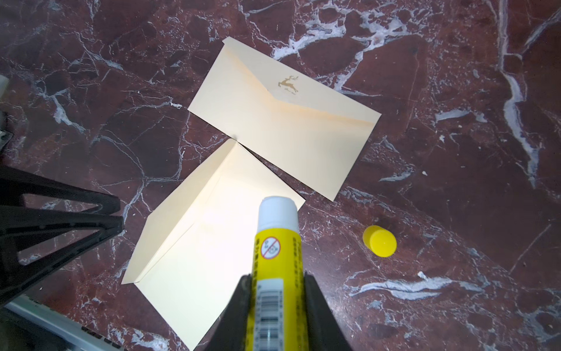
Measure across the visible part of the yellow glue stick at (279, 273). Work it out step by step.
True span ~ 2.2 cm
Edge pixels: (252, 273), (302, 273)
Apparent span = 302 - 252 = 50 px
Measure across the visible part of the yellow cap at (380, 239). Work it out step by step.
True span ~ 2.5 cm
Edge pixels: (371, 250), (388, 231)
Apparent span = sqrt((388 - 371)**2 + (250 - 231)**2) = 25 px
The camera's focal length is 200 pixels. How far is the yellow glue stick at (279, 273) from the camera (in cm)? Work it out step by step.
Distance from the camera = focal length * true span / apparent span = 200 * 2.2 / 50 = 8.8 cm
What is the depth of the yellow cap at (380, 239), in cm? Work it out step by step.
Distance from the camera = focal length * true span / apparent span = 200 * 2.5 / 25 = 20.0 cm
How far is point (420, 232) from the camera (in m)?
0.21
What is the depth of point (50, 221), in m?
0.14
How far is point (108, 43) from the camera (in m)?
0.30
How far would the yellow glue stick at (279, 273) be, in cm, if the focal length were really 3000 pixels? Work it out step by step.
Distance from the camera = focal length * true span / apparent span = 3000 * 2.2 / 50 = 132.0 cm
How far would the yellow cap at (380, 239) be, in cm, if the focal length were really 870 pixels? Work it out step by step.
Distance from the camera = focal length * true span / apparent span = 870 * 2.5 / 25 = 87.0 cm
